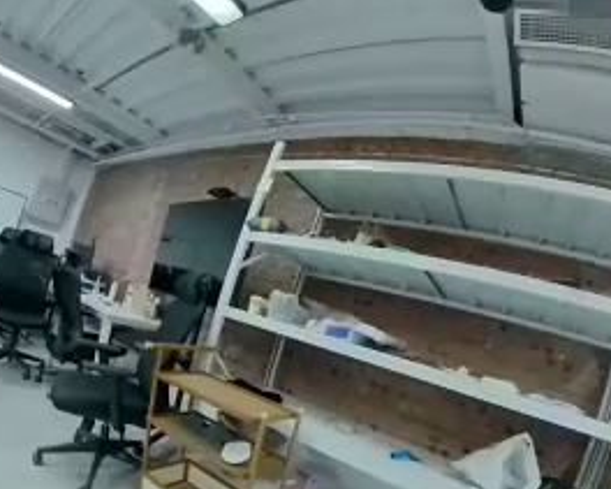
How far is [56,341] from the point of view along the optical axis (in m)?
2.44

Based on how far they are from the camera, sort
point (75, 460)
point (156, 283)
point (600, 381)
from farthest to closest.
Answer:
point (156, 283)
point (75, 460)
point (600, 381)

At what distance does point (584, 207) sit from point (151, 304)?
3.22 meters

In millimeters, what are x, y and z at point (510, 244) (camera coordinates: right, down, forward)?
(1126, -57, 1790)

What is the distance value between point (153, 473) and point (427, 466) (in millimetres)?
1370

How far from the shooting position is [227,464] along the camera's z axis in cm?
118.0

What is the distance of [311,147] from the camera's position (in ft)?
9.76

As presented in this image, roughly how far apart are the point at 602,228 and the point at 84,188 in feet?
20.89

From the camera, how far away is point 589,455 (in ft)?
3.56

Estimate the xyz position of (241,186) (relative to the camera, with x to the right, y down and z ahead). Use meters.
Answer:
(-0.564, -0.521, 3.279)

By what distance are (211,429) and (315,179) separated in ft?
4.73

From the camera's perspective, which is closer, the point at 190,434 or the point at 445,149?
the point at 190,434

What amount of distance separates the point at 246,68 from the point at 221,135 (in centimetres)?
78.7

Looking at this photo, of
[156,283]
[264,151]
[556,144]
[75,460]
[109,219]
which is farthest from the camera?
[109,219]

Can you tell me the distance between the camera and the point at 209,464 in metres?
1.62

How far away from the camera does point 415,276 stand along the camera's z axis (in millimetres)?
1574

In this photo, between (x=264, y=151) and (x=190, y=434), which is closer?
(x=190, y=434)

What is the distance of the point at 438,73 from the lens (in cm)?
229.8

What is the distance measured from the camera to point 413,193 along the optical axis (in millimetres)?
1796

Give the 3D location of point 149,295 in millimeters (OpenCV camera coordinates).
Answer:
(-1435, 403, 3165)

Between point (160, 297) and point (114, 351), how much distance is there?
0.83 m

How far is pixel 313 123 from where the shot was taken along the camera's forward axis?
289.0 cm
